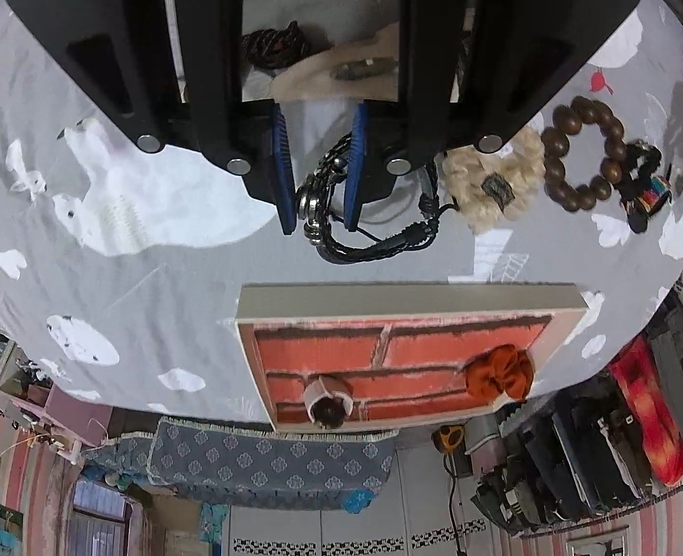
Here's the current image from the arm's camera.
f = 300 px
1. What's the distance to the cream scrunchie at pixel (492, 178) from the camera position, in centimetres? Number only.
16.2
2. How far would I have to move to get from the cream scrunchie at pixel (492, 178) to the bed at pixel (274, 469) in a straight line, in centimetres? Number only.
151.1
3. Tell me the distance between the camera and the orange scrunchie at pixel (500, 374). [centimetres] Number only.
30.8
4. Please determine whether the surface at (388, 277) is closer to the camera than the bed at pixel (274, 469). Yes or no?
yes
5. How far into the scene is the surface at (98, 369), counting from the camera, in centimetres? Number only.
28.7
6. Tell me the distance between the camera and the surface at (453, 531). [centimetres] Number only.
221.4
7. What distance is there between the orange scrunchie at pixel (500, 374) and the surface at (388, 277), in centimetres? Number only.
20.6
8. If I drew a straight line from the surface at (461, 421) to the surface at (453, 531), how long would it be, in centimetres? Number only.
133.5
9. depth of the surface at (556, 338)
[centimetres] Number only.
27.8
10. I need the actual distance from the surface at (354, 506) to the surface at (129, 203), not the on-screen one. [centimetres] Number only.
301.5
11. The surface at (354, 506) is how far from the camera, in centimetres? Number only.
221.4
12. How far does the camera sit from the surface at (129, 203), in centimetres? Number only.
15.7
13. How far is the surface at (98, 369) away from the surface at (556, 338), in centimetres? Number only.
57.5
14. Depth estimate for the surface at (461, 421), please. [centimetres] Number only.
270.1
